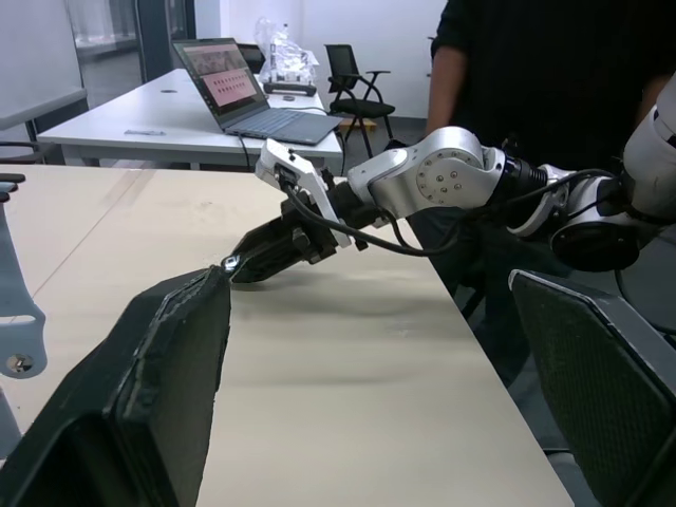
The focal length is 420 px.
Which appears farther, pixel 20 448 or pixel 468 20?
pixel 468 20

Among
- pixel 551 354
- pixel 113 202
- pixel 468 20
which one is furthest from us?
pixel 468 20

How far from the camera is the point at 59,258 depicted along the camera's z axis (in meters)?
0.429

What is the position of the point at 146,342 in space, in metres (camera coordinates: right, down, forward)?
(-0.028, 0.013, 0.063)

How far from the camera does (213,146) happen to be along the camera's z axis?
88.9 centimetres

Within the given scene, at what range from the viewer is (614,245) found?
0.341 meters

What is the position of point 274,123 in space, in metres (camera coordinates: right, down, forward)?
(-0.150, -0.320, 1.024)

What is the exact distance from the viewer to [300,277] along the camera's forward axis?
431mm

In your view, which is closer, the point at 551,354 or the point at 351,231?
the point at 551,354

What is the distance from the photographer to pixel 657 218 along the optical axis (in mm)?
322

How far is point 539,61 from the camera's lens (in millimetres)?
896

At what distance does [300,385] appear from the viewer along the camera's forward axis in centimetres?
30.5

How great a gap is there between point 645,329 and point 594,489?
0.030m

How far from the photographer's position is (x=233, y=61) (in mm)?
1110

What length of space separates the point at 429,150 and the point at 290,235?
0.141m

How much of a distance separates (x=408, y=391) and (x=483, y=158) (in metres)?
0.204

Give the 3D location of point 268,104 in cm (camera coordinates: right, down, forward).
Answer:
(-18.8, -42.4, 118.1)

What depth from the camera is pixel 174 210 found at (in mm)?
550

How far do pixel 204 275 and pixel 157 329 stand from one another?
26mm

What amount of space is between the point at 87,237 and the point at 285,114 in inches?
29.38

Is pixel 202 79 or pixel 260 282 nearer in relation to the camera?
pixel 260 282

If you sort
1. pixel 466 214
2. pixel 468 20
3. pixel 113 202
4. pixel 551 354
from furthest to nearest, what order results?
1. pixel 468 20
2. pixel 113 202
3. pixel 466 214
4. pixel 551 354

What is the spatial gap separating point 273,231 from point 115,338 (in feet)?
1.068
